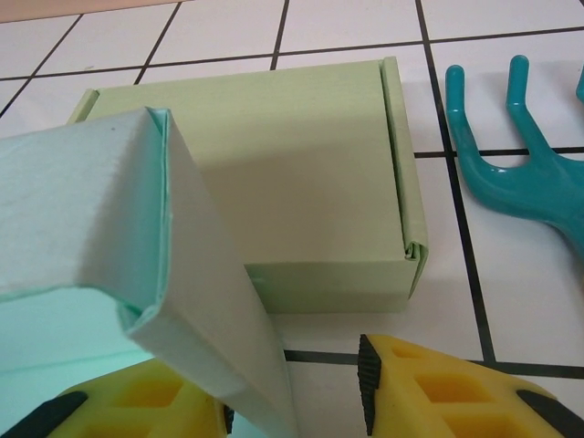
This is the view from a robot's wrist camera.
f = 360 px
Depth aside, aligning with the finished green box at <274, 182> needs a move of 0.9 centimeters left and 2.7 centimeters up.
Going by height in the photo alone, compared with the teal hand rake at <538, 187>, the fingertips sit lower.
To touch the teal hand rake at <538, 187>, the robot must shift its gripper 10.2 centimeters right, 1.9 centimeters up and 7.4 centimeters forward.
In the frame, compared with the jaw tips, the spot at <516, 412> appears lower.
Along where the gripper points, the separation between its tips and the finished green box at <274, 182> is 5.4 centimeters.
